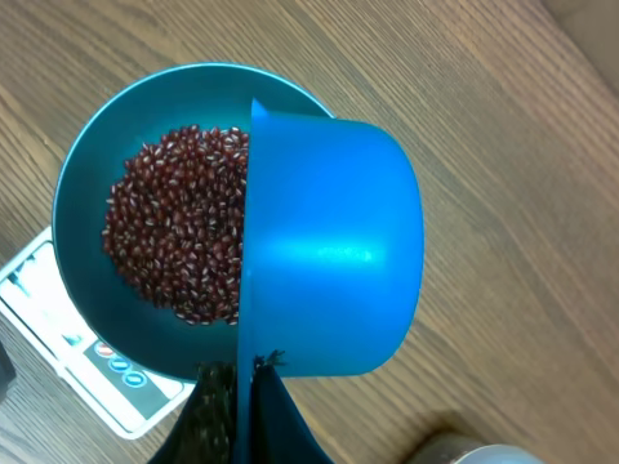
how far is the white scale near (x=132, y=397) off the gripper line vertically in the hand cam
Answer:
Down: 15.9 cm.
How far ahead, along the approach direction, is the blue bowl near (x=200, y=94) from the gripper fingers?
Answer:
18.1 cm.
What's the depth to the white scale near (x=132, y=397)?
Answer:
29.5 cm.
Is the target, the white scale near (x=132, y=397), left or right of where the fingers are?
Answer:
Left.
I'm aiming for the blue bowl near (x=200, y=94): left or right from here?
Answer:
Left.
